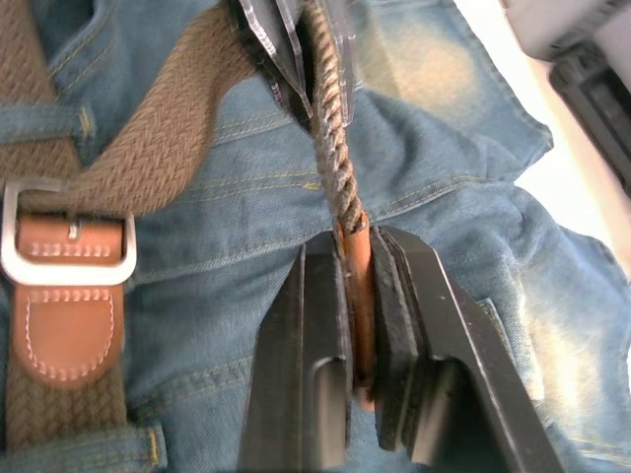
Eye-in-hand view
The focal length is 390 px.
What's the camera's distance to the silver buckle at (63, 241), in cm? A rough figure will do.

13 centimetres.

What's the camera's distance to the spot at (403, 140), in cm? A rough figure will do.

26 centimetres.

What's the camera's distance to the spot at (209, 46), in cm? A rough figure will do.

13 centimetres.

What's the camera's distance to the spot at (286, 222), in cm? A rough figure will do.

20 centimetres.

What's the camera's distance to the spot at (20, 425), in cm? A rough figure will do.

11 centimetres.

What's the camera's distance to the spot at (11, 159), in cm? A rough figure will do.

14 centimetres.

